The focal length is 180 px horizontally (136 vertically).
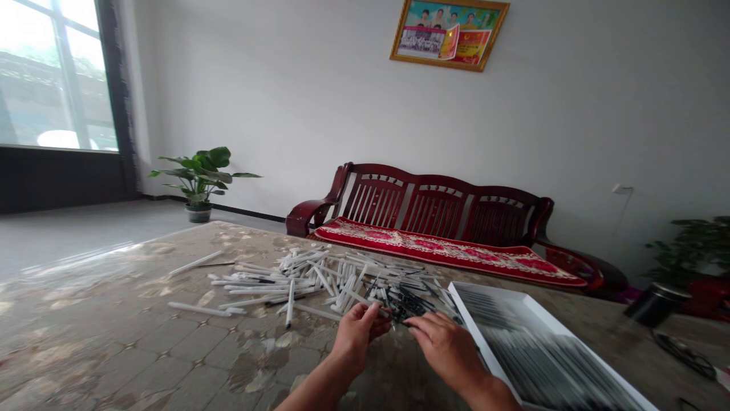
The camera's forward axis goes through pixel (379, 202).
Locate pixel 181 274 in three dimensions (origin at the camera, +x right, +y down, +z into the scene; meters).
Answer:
(-0.486, 0.235, 0.442)

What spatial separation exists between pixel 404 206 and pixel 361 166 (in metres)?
0.569

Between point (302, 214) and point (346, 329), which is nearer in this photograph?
point (346, 329)

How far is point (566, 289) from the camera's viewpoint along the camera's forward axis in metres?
0.959

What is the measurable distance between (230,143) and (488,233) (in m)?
2.475

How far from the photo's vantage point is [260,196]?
5.592 ft

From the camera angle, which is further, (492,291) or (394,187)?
(394,187)

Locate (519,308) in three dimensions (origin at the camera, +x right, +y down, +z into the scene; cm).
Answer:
(39.9, 40.0, 51.0)

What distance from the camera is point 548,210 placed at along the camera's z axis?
1451mm

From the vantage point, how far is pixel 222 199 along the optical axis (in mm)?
1574

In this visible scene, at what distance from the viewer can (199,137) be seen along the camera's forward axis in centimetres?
162.7

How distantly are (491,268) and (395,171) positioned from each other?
107.0cm

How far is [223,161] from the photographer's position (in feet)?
4.887

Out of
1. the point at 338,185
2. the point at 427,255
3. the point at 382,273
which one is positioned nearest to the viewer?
the point at 382,273

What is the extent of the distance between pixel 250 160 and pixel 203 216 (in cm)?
76.8

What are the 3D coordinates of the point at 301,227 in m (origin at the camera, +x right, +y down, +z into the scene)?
(-0.426, 0.180, 0.983)

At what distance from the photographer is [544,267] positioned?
1.176m

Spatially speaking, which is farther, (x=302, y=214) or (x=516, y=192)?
(x=516, y=192)

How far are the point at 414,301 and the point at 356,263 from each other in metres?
0.229

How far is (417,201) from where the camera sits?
4.897ft

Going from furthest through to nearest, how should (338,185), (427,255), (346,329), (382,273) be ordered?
(338,185) > (427,255) > (382,273) > (346,329)

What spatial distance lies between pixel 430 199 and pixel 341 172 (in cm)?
78.7

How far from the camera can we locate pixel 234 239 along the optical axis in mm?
632
